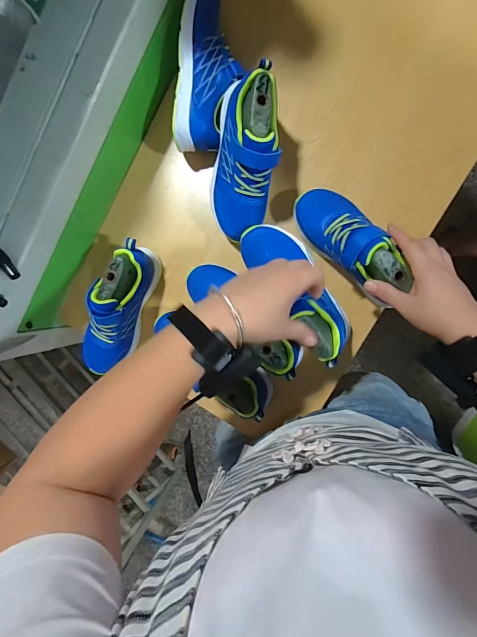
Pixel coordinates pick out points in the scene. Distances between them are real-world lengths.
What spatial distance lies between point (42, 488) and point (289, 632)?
8.16 inches

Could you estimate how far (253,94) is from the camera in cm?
40.5

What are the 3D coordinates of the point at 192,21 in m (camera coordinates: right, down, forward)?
(-0.062, -0.399, 0.449)

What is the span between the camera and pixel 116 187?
0.551 m

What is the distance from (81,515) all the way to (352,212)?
46.3 centimetres

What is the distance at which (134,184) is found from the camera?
0.558 meters

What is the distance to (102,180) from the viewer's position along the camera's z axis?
0.518 m

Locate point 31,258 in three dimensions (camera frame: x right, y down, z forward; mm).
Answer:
(-291, -85, 468)

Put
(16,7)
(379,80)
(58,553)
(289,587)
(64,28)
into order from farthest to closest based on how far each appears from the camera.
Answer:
(379,80)
(64,28)
(16,7)
(58,553)
(289,587)

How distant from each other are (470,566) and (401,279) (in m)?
0.325

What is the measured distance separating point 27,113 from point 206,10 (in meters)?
0.278

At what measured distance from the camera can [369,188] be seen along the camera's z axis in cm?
49.2

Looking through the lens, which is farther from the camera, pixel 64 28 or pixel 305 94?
pixel 305 94

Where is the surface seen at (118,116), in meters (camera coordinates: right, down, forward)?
(-0.172, -0.291, 0.481)

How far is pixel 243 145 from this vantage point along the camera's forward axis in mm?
422

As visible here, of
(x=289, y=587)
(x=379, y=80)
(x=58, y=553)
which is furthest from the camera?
(x=379, y=80)

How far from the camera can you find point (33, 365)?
142.0 centimetres

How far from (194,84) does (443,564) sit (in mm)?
563

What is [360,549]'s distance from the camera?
0.596 ft

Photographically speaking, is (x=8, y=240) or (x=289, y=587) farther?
(x=8, y=240)

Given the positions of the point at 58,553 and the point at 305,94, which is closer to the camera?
the point at 58,553

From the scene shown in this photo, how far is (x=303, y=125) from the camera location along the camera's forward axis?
0.516m

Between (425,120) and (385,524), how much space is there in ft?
1.688
